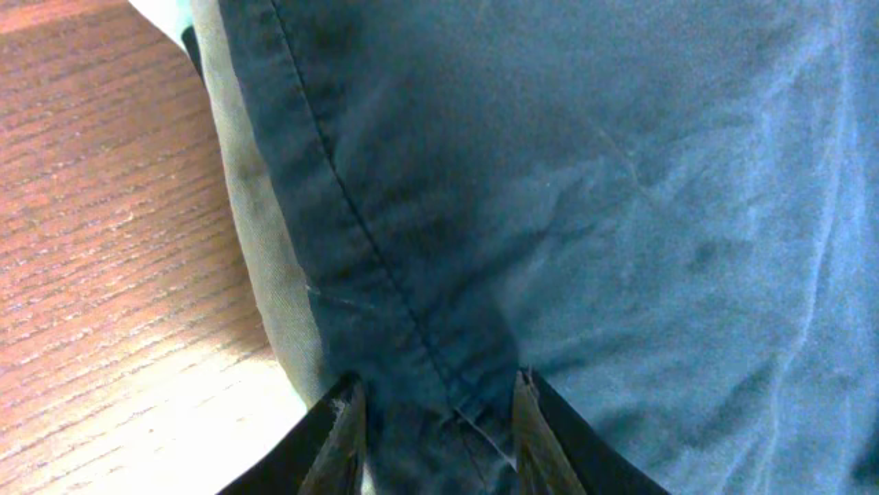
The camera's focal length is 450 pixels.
Is the navy shorts seen at (618, 206) left or right of the gripper, and by how much? A rough figure will do. Spell it out. -> right: five centimetres
In the direction the gripper is pointing, how far off is the navy shorts seen at (618, 206)? A rough figure will do. Spell it out. -> three centimetres
